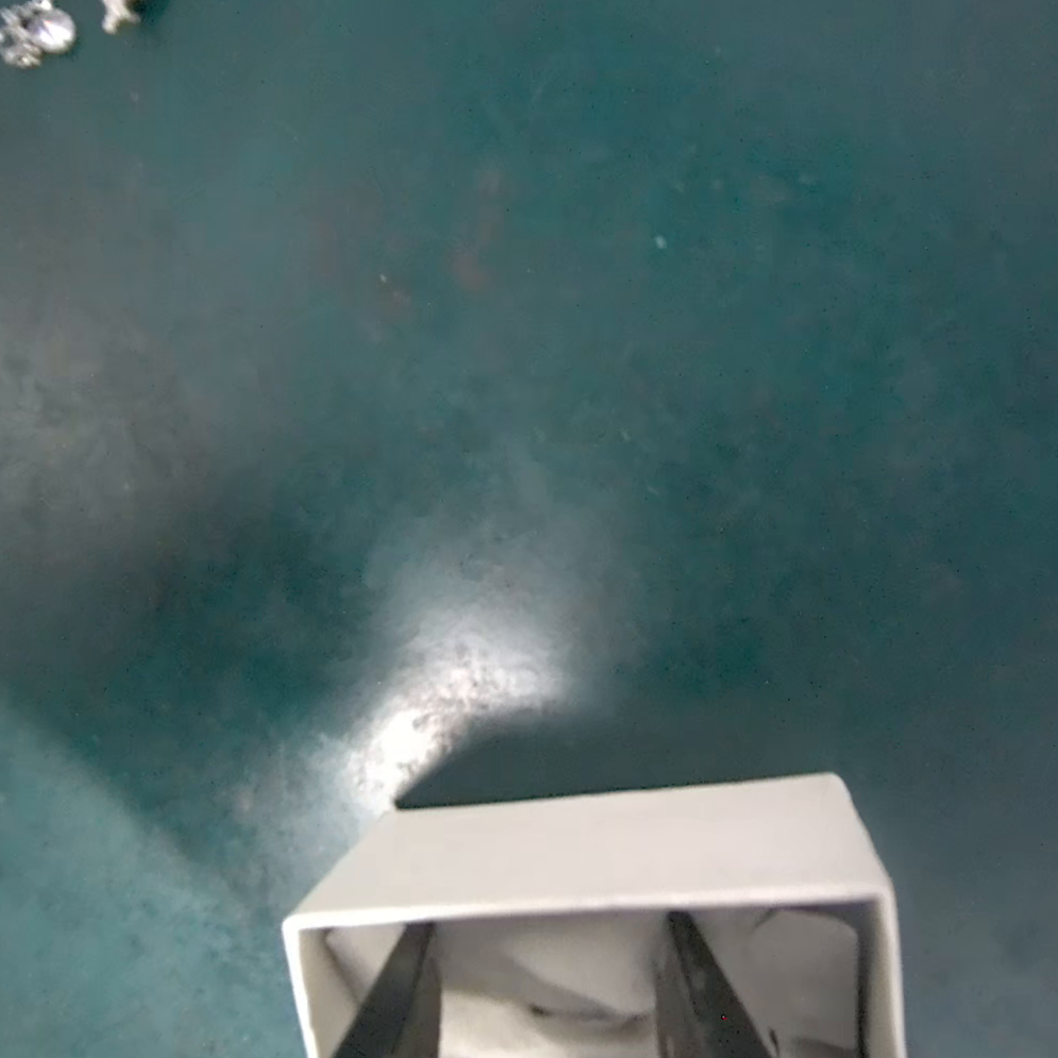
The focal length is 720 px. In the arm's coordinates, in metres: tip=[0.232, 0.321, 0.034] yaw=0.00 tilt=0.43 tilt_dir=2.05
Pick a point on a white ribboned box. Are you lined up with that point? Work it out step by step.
White ribboned box: pixel (544, 887)
Where the gripper would land: (538, 957)
Offset right in the picture: about 0.002 m
Offset up in the picture: about 0.011 m
Picture right, in the arm's axes = (cos(yaw), sin(yaw)) = (cos(0.00), sin(0.00)) = (1.000, 0.000)
Picture up, in the arm's axes = (-sin(yaw), cos(yaw)) = (0.000, 1.000)
Move = offset right * picture right + offset up * picture up = 0.002 * (1.000, 0.000) + 0.011 * (0.000, 1.000) = (0.002, 0.011) m
Goal = tip + move = (0.232, 0.321) + (0.002, 0.011) = (0.234, 0.332) m
Length of the move = sqrt(0.002^2 + 0.011^2) = 0.011 m
Lined up (within 0.02 m)? 0.011 < 0.02, so yes
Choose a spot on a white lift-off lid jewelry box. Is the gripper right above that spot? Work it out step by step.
White lift-off lid jewelry box: pixel (721, 852)
Where the gripper would land: (538, 957)
Offset right in the picture: about 0.024 m
Offset up in the picture: about 0.015 m
Picture right, in the arm's axes = (cos(yaw), sin(yaw)) = (cos(0.00), sin(0.00)) = (1.000, 0.000)
Picture up, in the arm's axes = (-sin(yaw), cos(yaw)) = (0.000, 1.000)
Move = offset right * picture right + offset up * picture up = 0.024 * (1.000, 0.000) + 0.015 * (0.000, 1.000) = (0.024, 0.015) m
Goal = tip + move = (0.232, 0.321) + (0.024, 0.015) = (0.256, 0.336) m
Length of the move = sqrt(0.024^2 + 0.015^2) = 0.028 m
Lined up (within 0.02 m)? 0.028 >= 0.02, so no
